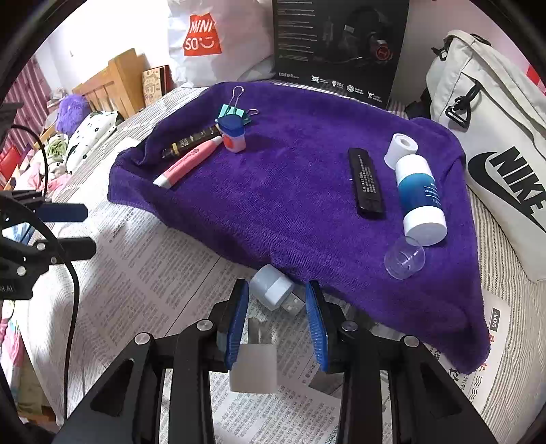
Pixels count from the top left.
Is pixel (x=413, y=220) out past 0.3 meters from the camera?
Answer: No
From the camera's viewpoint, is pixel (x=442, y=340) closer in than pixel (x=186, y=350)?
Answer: No
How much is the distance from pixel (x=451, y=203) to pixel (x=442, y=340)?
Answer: 0.122 meters
